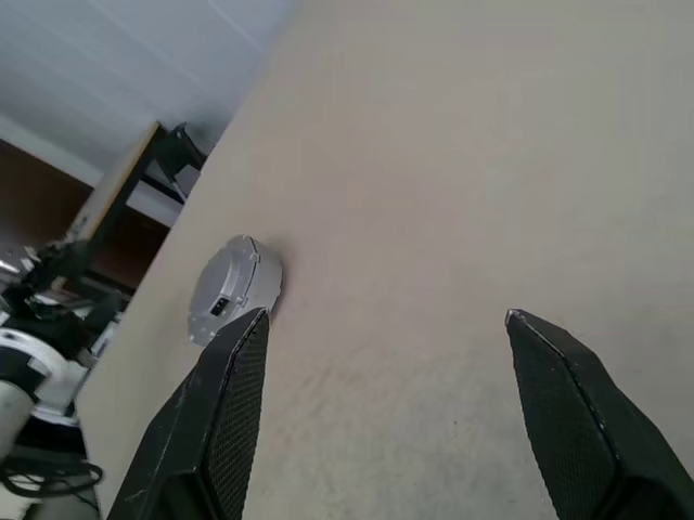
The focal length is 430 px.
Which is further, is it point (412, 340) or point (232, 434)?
point (412, 340)

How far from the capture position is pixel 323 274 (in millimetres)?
278

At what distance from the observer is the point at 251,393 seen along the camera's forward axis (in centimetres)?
8.4

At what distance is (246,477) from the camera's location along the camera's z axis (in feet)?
0.262

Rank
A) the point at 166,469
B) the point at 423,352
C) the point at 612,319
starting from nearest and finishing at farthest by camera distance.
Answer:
the point at 166,469 → the point at 612,319 → the point at 423,352

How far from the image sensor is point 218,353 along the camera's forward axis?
8.1cm

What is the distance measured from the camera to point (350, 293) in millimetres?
248

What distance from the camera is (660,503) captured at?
0.061 meters

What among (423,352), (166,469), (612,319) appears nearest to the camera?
(166,469)

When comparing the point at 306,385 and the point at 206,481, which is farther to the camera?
the point at 306,385

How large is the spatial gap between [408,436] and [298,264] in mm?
162

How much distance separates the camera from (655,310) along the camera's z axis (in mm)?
127

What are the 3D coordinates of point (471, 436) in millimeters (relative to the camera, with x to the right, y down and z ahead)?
(47, 63, 153)

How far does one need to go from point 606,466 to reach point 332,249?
0.754 feet

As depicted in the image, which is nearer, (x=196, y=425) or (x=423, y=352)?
(x=196, y=425)

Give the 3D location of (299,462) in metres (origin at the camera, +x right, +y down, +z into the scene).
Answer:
(-0.021, 0.101, 0.213)

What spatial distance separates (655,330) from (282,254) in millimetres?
254

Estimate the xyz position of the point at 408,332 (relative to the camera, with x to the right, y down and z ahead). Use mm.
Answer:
(31, 34, 200)

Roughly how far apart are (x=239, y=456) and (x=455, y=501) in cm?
10.3

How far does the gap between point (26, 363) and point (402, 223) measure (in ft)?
1.043

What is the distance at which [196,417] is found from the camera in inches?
2.66

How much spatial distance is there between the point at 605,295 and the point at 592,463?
9.1 centimetres

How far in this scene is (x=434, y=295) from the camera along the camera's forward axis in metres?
0.199
